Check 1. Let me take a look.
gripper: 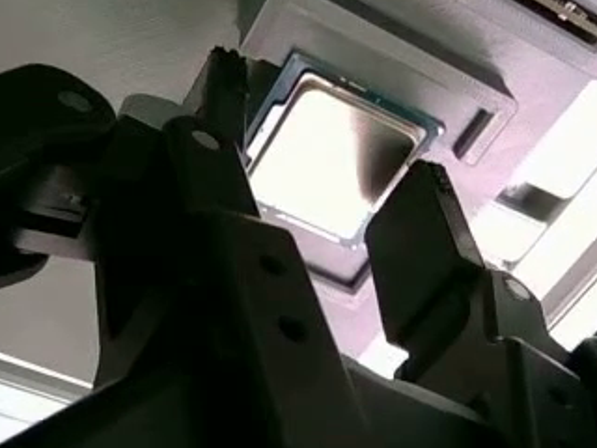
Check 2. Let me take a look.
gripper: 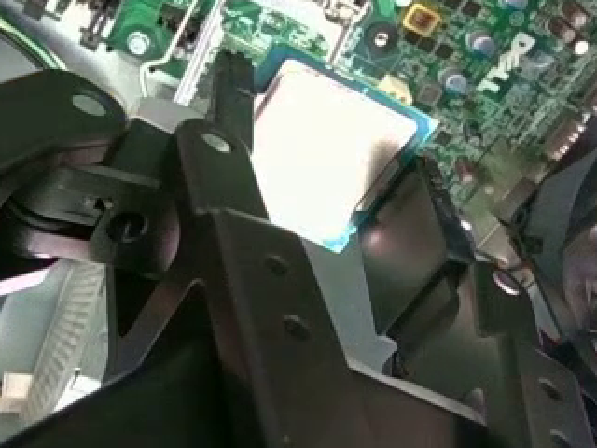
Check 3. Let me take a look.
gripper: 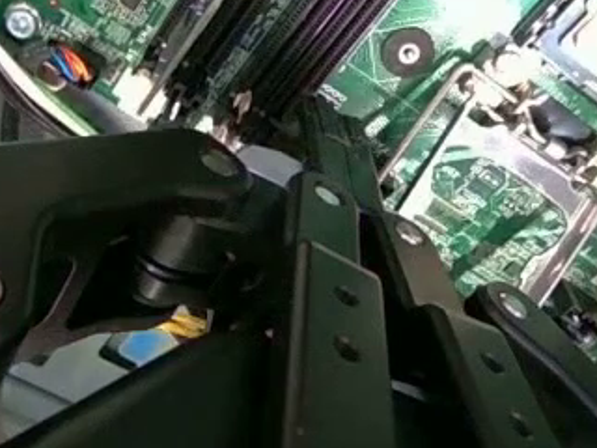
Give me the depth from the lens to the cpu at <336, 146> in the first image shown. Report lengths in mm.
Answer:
158 mm
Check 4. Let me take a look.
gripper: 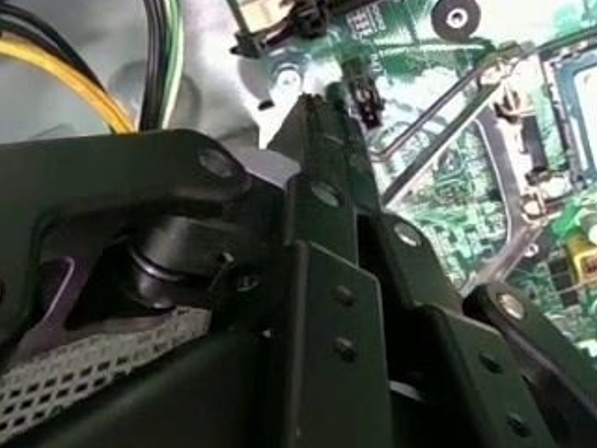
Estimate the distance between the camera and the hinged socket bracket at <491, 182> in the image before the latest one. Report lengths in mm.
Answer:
187 mm
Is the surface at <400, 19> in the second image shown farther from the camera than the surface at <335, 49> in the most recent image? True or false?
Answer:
true
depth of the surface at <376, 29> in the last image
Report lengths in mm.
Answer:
182 mm
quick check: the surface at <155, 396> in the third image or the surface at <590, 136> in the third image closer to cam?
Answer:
the surface at <155, 396> in the third image
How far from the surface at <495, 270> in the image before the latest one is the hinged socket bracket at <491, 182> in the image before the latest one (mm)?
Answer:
29 mm
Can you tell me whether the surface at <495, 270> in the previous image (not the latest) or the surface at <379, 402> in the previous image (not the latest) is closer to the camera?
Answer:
the surface at <379, 402> in the previous image (not the latest)
